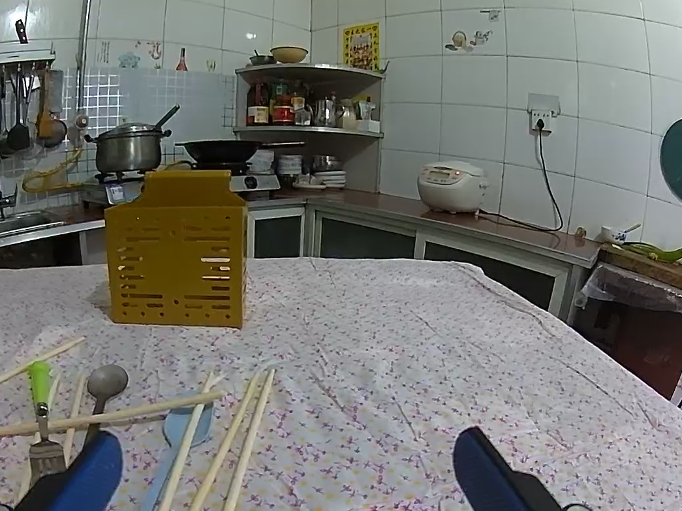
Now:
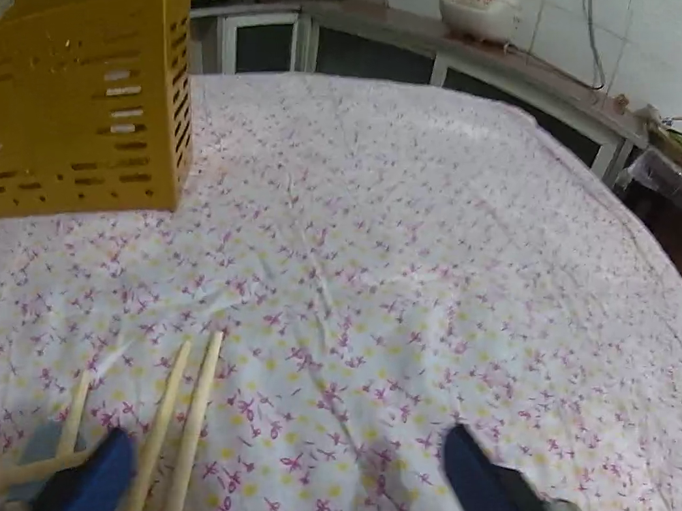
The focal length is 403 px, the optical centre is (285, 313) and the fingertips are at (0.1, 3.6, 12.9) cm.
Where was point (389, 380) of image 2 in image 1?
[357, 386]
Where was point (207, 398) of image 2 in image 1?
[269, 391]
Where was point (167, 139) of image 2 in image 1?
[240, 286]
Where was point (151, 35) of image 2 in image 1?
[235, 230]
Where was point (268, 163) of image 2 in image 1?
[291, 307]
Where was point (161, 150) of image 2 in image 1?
[237, 293]
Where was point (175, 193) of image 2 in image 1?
[241, 319]
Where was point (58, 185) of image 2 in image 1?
[174, 306]
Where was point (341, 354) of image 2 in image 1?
[333, 377]
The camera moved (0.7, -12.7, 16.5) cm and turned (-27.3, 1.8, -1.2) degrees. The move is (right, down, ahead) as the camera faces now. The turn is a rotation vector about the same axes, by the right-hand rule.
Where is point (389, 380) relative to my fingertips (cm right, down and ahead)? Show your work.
In image 1: (357, 386)
Lens distortion: small
With the camera's turn undone = (357, 386) rotated by (27.3, -1.8, 1.2) degrees = (346, 191)
Parallax in y = 191 − 380 = -189 px
Pixels from centre = 191 − 313 = -122 px
Depth = (focal length × move down − pixels from centre × move ahead) ÷ parallax = (403 × (-12.7) − (-122) × 16.5) ÷ (-189) = (-5118.1 − (-2013)) ÷ (-189) = -3105.1 ÷ (-189) = 16.4 cm
Right of the camera ≈ 4.4 cm
Down from the camera ≈ 2.9 cm
From the fingertips = (right, down, depth) − fingertips = (4.4, 2.9, 16.4) − (0.1, 3.6, 12.9) = (4.3, -0.7, 3.5) cm
Between the fingers? no
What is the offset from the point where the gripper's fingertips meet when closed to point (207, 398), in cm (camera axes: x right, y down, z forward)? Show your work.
In image 1: (269, 391)
Lens distortion: small
With the camera's turn undone = (269, 391) rotated by (27.3, -1.8, 1.2) degrees = (256, 194)
Parallax in y = 194 − 398 = -204 px
Pixels from centre = 194 − 313 = -119 px
Depth = (focal length × move down − pixels from centre × move ahead) ÷ parallax = (403 × (-12.7) − (-119) × 16.5) ÷ (-204) = (-5118.1 − (-1963.5)) ÷ (-204) = -3154.6 ÷ (-204) = 15.5 cm
Right of the camera ≈ -3.1 cm
Down from the camera ≈ 3.4 cm
From the fingertips = (right, down, depth) − fingertips = (-3.1, 3.4, 15.5) − (0.1, 3.6, 12.9) = (-3.2, -0.2, 2.6) cm
Between the fingers? no
